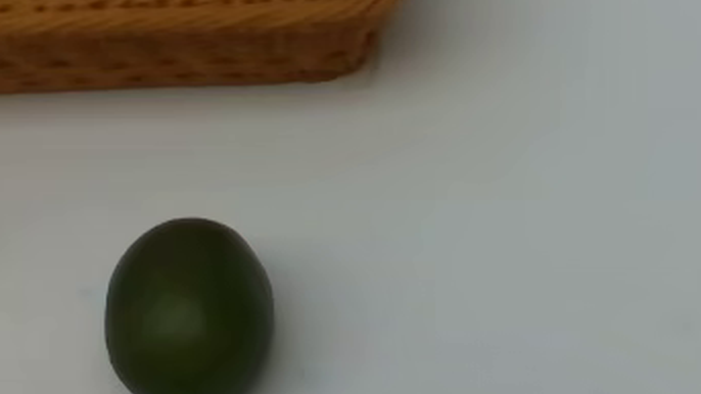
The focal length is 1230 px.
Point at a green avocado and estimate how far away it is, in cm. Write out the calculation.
Position in the image: (187, 319)
Edges: (107, 316), (272, 316)
Size in pixels = 272 - 107 = 165 px
True size ~ 5.6 cm
Depth = focal length * true size / size in pixels = 1230 * 5.6 / 165 = 41.7 cm
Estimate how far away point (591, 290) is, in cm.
45.9
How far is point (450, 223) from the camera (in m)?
0.489
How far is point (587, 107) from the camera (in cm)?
52.6
